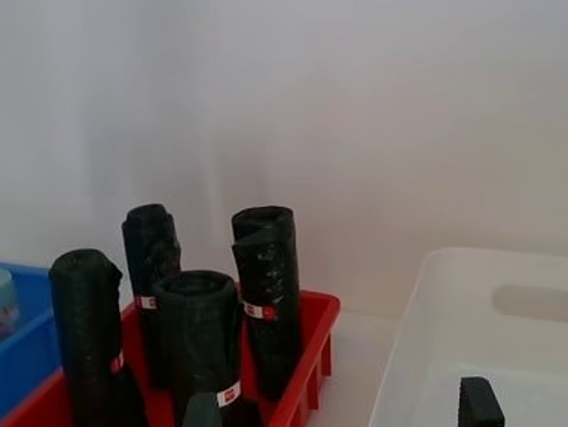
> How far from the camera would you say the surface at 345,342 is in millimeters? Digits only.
565
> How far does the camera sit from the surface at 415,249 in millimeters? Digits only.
568
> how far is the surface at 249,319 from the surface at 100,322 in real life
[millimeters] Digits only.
120
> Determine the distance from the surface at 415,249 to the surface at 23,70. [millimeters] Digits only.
458
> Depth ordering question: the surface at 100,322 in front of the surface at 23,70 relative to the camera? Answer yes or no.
yes
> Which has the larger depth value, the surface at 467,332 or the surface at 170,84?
surface at 170,84
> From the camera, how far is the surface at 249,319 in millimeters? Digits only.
458
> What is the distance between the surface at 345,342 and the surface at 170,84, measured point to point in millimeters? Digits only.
310
